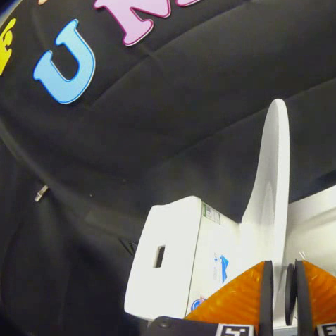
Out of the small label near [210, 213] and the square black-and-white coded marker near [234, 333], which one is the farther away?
the small label
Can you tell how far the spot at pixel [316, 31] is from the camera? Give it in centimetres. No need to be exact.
44cm
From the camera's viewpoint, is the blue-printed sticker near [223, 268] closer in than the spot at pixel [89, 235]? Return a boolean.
true
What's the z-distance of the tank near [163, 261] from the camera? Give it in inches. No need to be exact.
19in
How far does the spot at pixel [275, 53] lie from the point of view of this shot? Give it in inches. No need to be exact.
21in
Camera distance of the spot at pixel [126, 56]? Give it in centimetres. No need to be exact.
66cm
